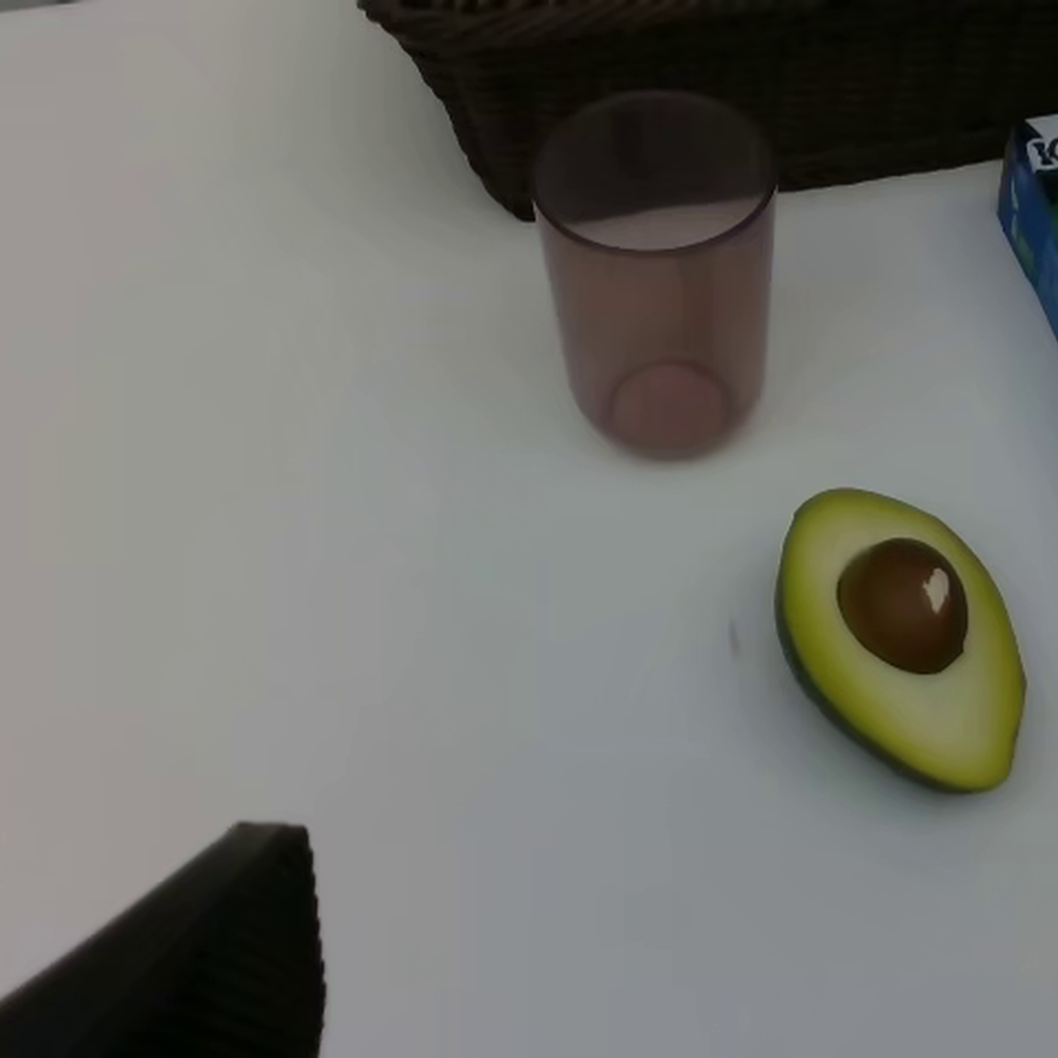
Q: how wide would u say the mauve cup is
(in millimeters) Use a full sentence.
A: The span of the mauve cup from edge to edge is 63 mm.
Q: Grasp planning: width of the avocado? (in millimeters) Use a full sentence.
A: The width of the avocado is 81 mm.
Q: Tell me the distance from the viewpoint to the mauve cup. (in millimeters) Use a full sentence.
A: Along the camera's viewing axis, the mauve cup is 390 mm out.
